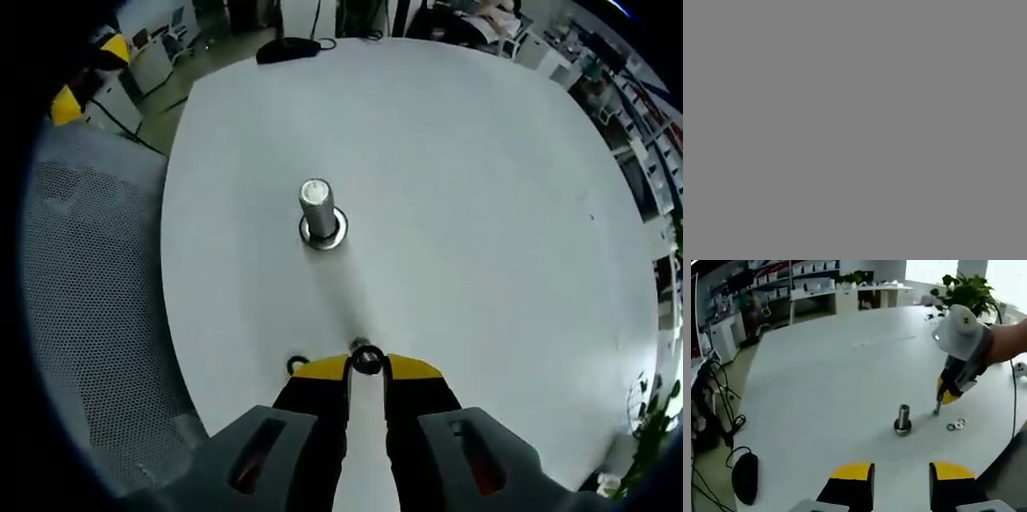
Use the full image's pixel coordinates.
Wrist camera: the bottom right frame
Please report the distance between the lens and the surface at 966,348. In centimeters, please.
20.1
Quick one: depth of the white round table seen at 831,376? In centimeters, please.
51.1
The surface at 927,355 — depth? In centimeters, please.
57.3
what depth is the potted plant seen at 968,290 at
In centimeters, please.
71.2
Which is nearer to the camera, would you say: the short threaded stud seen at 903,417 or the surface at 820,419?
short threaded stud seen at 903,417
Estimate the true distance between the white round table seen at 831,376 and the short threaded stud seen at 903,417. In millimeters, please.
281
